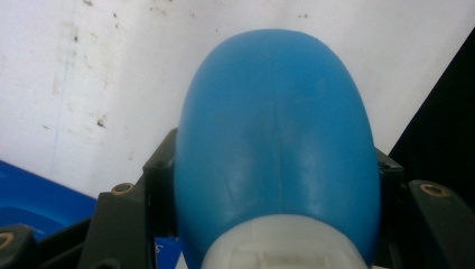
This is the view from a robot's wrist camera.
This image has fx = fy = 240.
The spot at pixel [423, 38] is 0.0 inches above the work surface.
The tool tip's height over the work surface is 4.2 inches.
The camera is 8.3 inches above the work surface.
